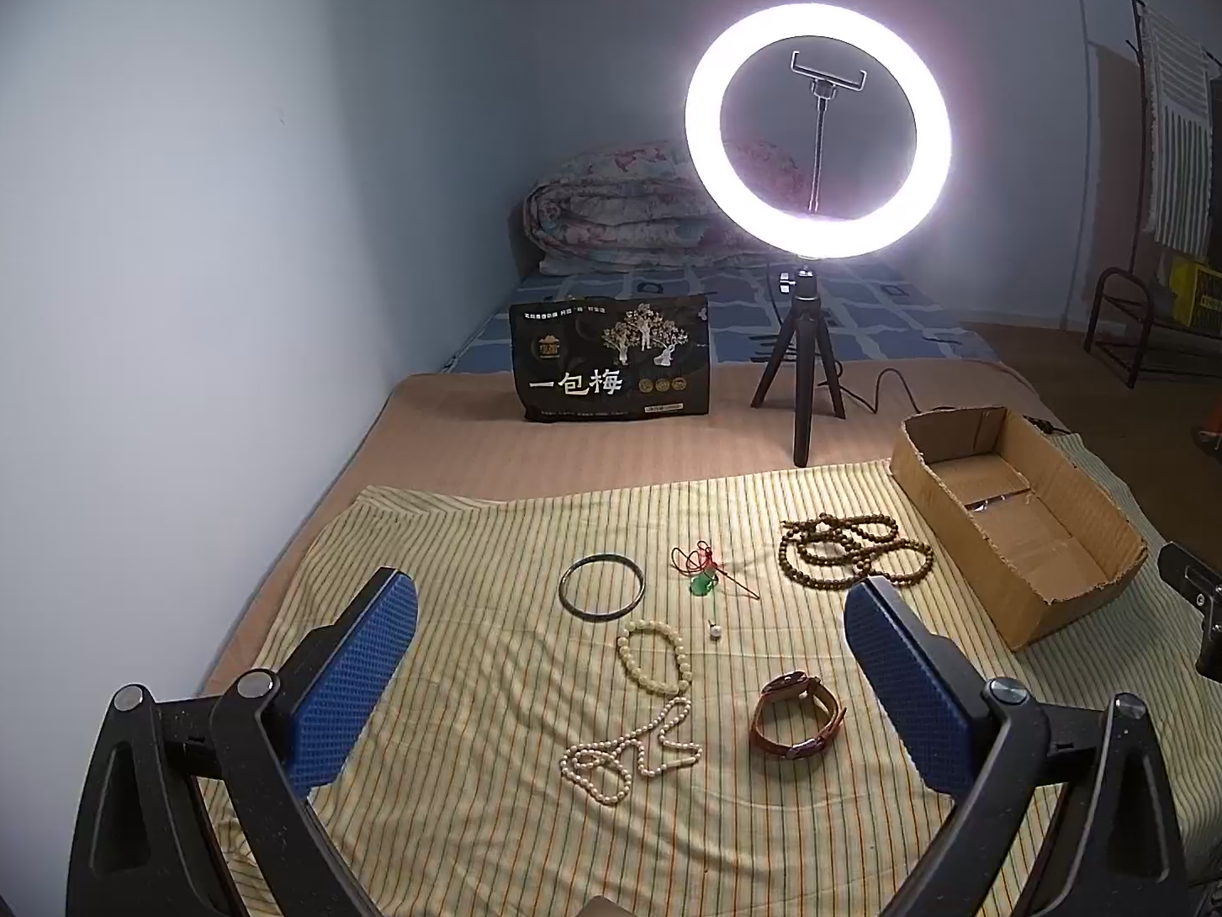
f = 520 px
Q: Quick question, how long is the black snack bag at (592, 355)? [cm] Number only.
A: 23.1
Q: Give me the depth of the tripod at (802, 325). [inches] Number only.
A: 20.3
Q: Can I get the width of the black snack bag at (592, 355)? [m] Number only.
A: 0.145
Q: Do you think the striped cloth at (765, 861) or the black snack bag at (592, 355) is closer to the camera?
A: striped cloth
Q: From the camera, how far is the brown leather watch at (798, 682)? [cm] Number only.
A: 29.7
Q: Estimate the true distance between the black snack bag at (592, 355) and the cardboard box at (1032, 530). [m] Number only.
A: 0.524
